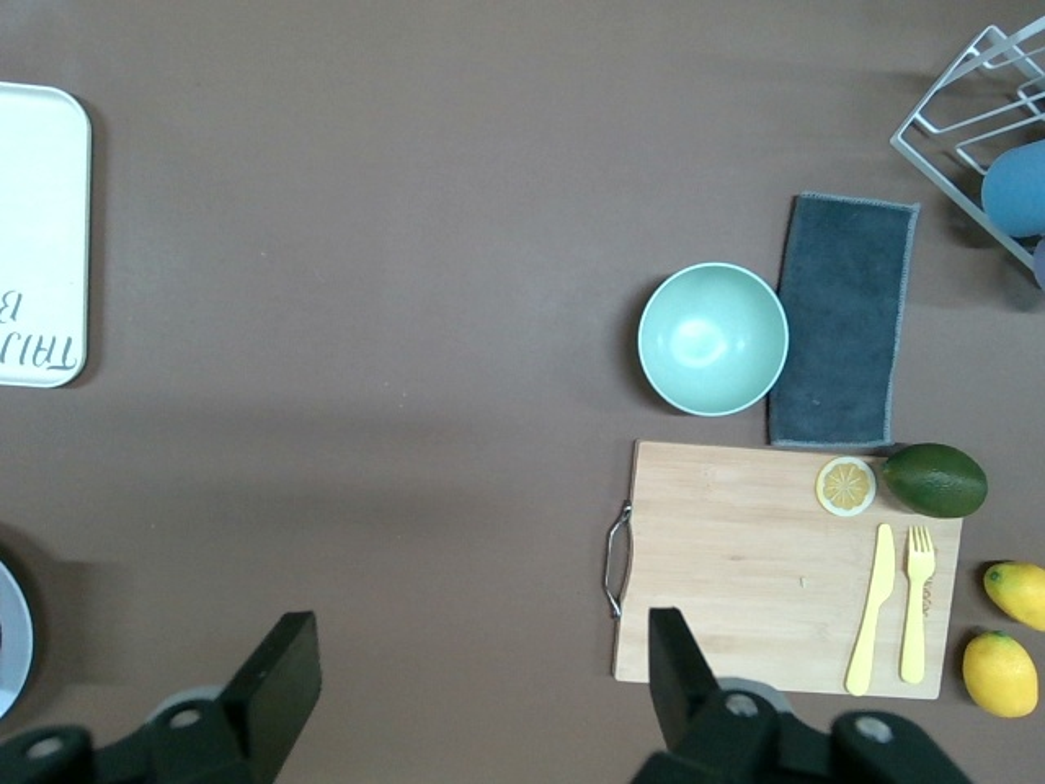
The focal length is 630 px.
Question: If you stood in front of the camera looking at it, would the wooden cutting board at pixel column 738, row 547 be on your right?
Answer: no

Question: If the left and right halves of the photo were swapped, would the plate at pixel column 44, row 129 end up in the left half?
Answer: no

